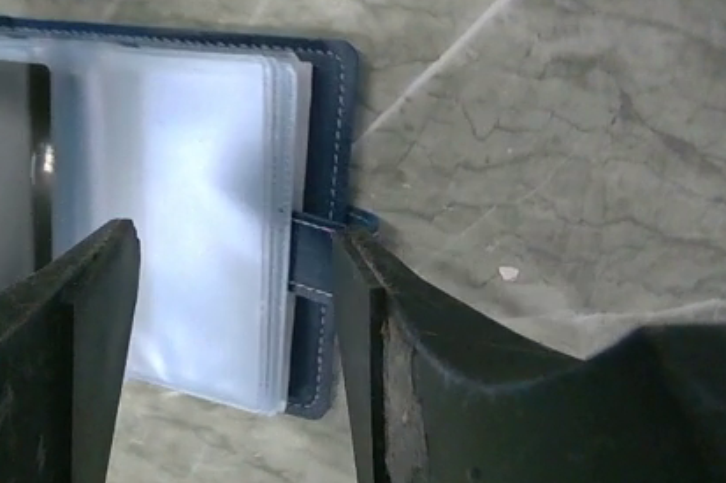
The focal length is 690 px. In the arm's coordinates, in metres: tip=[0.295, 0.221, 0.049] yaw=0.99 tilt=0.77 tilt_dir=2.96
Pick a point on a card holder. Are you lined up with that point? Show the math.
Card holder: pixel (23, 134)
Spot straight below the gripper: (279, 205)
Offset right in the picture: about -0.075 m
Offset up in the picture: about 0.013 m
Picture right, in the arm's axes = (cos(yaw), sin(yaw)) = (cos(0.99), sin(0.99)) = (0.549, 0.836)
Picture up, in the arm's axes = (-sin(yaw), cos(yaw)) = (-0.836, 0.549)
Move = offset right * picture right + offset up * picture up = -0.075 * (0.549, 0.836) + 0.013 * (-0.836, 0.549) = (-0.052, -0.056) m
Goal = tip + move = (0.295, 0.221) + (-0.052, -0.056) = (0.243, 0.165) m
Length of the move = sqrt((-0.052)^2 + (-0.056)^2) = 0.076 m
Lined up (within 0.02 m)? 0.076 >= 0.02, so no
